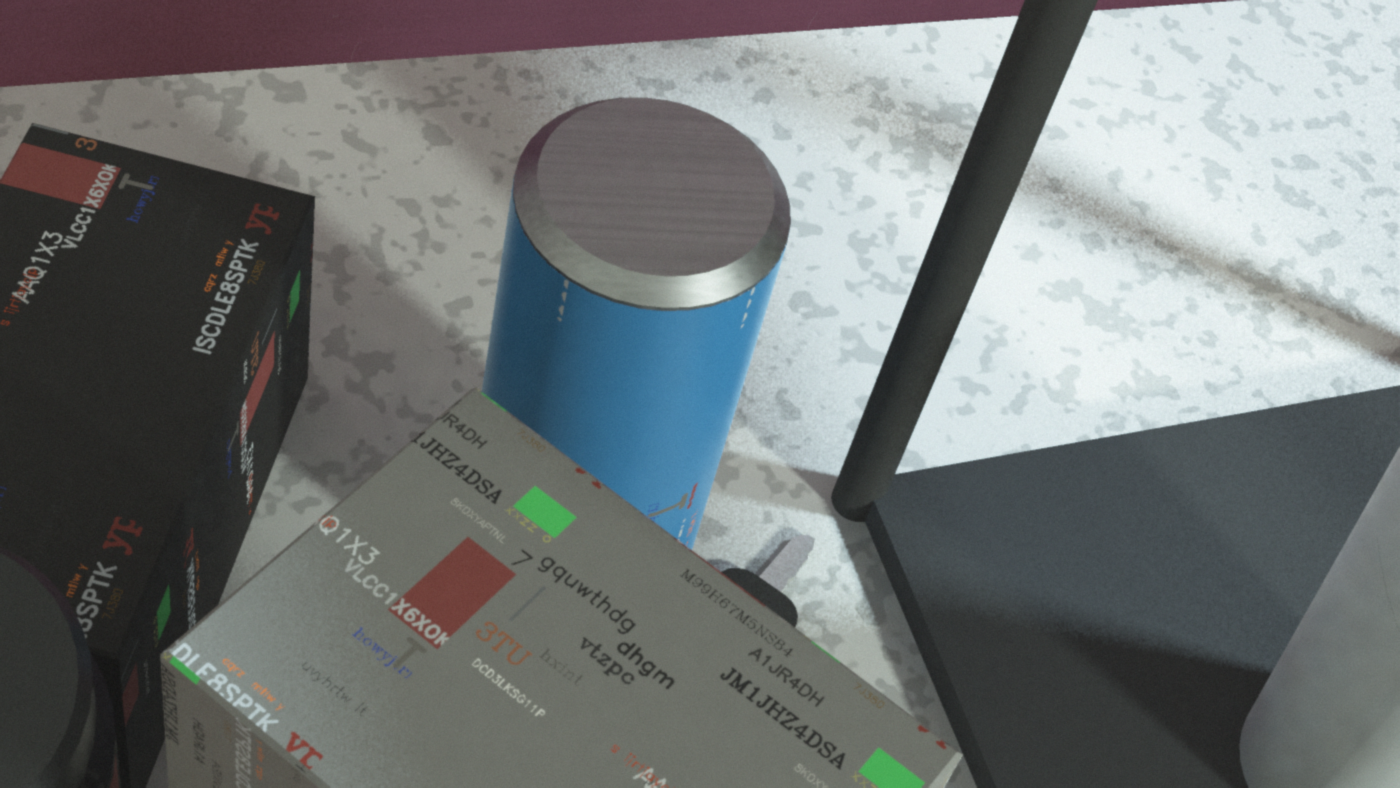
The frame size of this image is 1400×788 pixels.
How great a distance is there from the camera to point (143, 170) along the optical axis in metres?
0.462

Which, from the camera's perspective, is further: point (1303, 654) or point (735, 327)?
point (1303, 654)

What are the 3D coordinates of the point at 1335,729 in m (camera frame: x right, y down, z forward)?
(0.134, 0.070, 0.444)

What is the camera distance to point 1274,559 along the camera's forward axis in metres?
0.526

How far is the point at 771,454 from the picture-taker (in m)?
0.530

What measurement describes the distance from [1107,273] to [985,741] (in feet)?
0.537

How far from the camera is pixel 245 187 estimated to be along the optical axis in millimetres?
464

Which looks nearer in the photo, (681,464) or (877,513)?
(681,464)

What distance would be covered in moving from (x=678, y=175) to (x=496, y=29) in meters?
0.358

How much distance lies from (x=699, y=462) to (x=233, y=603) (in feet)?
0.512

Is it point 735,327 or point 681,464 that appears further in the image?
point 681,464

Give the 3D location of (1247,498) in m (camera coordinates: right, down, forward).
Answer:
(0.139, 0.027, 0.536)

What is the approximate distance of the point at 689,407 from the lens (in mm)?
412

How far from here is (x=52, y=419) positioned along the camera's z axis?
41.9cm

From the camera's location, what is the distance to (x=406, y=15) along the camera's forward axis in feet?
2.367

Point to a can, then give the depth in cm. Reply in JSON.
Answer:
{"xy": [636, 294], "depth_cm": 38.2}

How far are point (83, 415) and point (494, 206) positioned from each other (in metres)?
0.168

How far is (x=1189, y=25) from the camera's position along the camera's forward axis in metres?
0.659
